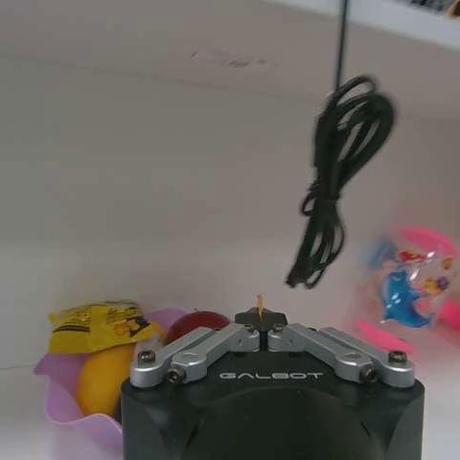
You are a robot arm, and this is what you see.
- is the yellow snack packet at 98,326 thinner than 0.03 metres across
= No
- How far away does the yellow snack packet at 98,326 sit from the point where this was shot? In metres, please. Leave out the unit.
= 0.352
